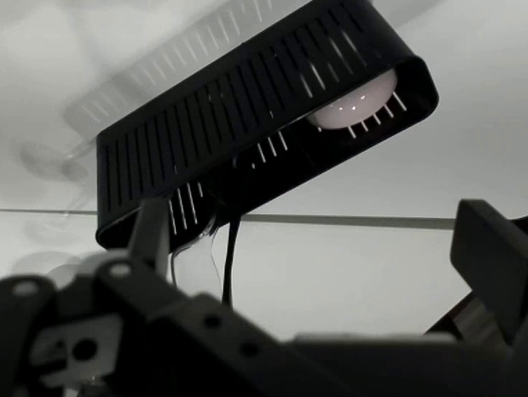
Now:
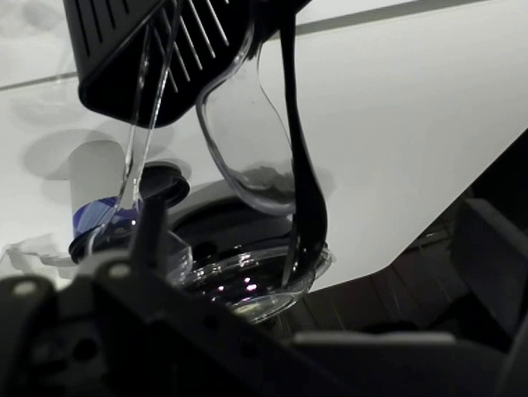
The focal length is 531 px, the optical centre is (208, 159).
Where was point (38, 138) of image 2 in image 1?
[32, 253]
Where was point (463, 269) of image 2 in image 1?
on the gripper
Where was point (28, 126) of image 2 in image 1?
[29, 242]
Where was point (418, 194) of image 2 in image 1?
hidden
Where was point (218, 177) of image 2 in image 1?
hidden
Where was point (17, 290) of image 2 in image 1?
on the gripper
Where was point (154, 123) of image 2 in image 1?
hidden
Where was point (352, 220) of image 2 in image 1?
hidden
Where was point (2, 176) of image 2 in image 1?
out of view
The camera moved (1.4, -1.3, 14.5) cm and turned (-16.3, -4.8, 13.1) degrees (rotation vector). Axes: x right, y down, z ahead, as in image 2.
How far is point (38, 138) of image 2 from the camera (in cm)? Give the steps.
In image 1: (32, 253)
Lens distortion: small
With the camera's turn undone = (32, 253) rotated by (16.3, 4.8, -13.1) degrees = (91, 133)
Shift in x = 91 − 38 = 53 px
Pixels from centre = 91 − 208 = -117 px
Depth = (focal length × move right − pixels from centre × move ahead) ÷ shift = (531 × 1.4 − (-117) × 14.5) ÷ 53 = (743.4 − (-1696.5)) ÷ 53 = 2439.9 ÷ 53 = 46.0 cm
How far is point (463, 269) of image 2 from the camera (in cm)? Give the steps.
In image 1: it moves with the camera, so can't triangulate
Estimated depth ≈ 15.2 cm
